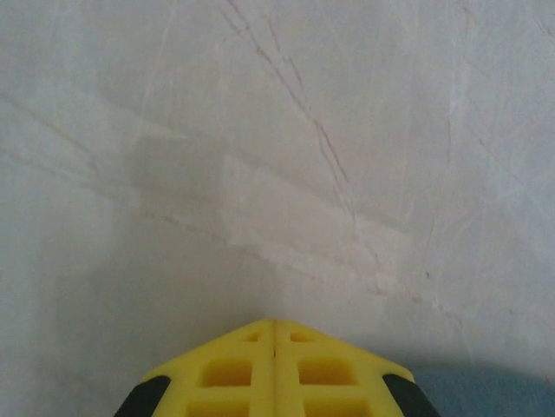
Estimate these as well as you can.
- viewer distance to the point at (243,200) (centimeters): 9.1
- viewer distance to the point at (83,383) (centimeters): 8.4
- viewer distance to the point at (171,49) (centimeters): 8.3
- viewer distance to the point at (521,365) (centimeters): 12.8
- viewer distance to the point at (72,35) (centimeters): 7.7
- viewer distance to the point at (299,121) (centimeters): 9.4
